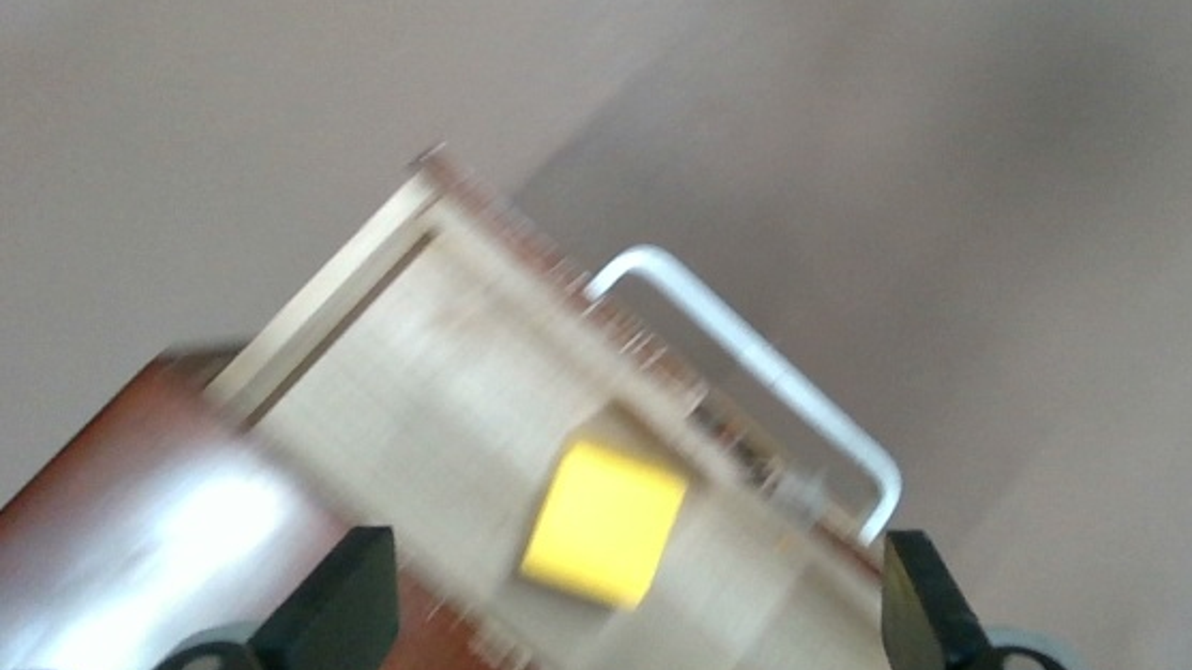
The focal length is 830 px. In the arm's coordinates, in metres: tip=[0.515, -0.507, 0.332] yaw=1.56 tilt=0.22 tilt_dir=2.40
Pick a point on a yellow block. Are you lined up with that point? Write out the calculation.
Yellow block: pixel (610, 508)
Where the gripper would land: (605, 450)
Error right in the image ≈ 0.001 m
Error up in the image ≈ -0.022 m
Image right, in the arm's axes = (cos(yaw), sin(yaw)) = (cos(1.56), sin(1.56)) = (0.011, 1.000)
Image up, in the arm's axes = (-sin(yaw), cos(yaw)) = (-1.000, 0.011)
Move = error right × image right + error up × image up = 0.001 × (0.011, 1.000) + (-0.022) × (-1.000, 0.011) = (0.022, 0.001) m
New position = tip + move = (0.515, -0.507) + (0.022, 0.001) = (0.537, -0.506) m
Distance to move = √(0.022² + 0.001²) = 0.022 m
Lined up (within 0.02 m)? 0.022 ≥ 0.02, so no
